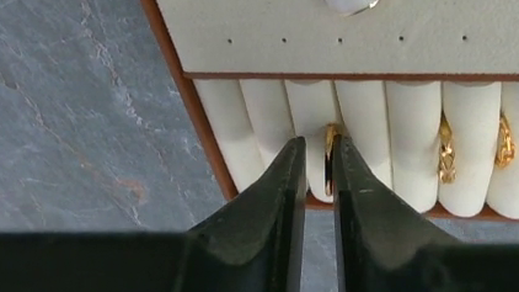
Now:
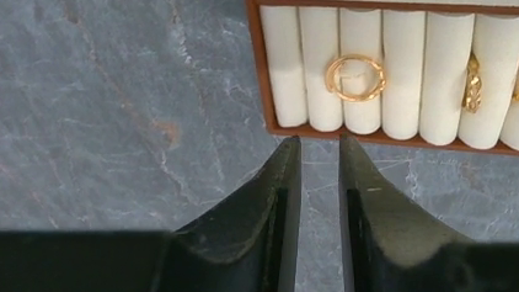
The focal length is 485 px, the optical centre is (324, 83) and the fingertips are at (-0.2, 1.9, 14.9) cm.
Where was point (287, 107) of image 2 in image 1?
[242, 176]
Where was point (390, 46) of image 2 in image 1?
[348, 114]
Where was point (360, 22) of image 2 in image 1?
[310, 92]
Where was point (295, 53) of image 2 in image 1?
[243, 123]
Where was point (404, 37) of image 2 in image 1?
[362, 106]
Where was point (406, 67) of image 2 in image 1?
[370, 135]
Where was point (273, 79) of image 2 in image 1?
[223, 149]
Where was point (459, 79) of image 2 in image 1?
[431, 147]
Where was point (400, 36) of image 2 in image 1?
[358, 105]
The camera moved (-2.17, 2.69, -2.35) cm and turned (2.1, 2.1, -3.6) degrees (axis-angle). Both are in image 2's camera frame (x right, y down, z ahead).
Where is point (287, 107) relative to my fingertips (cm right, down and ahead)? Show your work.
Same point in image 1: (242, 176)
Lens distortion: small
Without the rotation = (242, 176) rotated by (-2.1, -2.1, 3.6) degrees = (217, 189)
Disparity in y = 189 - 107 = 82 px
Pixels from centre = 189 - 83 = 106 px
Depth = (focal length * move down - pixels from centre * move ahead) / disparity = (485 * 2.69 - 106 * (-2.35)) / 82 = (1304.65 - (-249.1)) / 82 = 1553.75 / 82 = 18.9 cm
Right of the camera = (x - centre x) * depth / focal length = (287 - 324) * 18.9 / 485 = -1.4 cm
Down from the camera = (y - centre y) * depth / focal length = (107 - 83) * 18.9 / 485 = 0.9 cm
From the fingertips = (right, down, depth) - fingertips = (-1.4, 0.9, 18.9) - (-0.2, 1.9, 14.9) = (-1.2, -1.0, 4.0) cm
Would the fingertips close on that exact spot? no
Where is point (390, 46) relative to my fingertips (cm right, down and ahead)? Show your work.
Same point in image 1: (348, 114)
Lens distortion: small
Without the rotation = (348, 114) rotated by (-2.1, -2.1, 3.6) degrees = (328, 133)
Disparity in y = 133 - 46 = 87 px
Pixels from centre = 133 - 83 = 50 px
Depth = (focal length * move down - pixels from centre * move ahead) / disparity = (485 * 2.69 - 50 * (-2.35)) / 87 = (1304.65 - (-117.5)) / 87 = 1422.15 / 87 = 16.3 cm
Right of the camera = (x - centre x) * depth / focal length = (390 - 324) * 16.3 / 485 = 2.2 cm
Down from the camera = (y - centre y) * depth / focal length = (46 - 83) * 16.3 / 485 = -1.2 cm
From the fingertips = (right, down, depth) - fingertips = (2.2, -1.2, 16.3) - (-0.2, 1.9, 14.9) = (2.4, -3.1, 1.4) cm
Would the fingertips close on that exact spot? no
